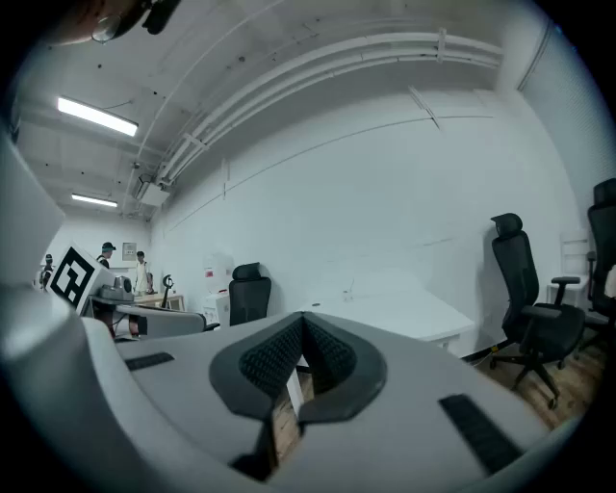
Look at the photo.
The surface at (191, 265) is at a depth of 2.07 m.
The camera is separated from the surface at (225, 267) by 1.56 m.
The scene depth at the surface at (388, 221) is 1.01 m.
When the surface at (261, 221) and the surface at (261, 115) are compared by distance to the camera, the closer is the surface at (261, 221).
Along the camera's viewing axis, the surface at (370, 220) is 1.07 m out.
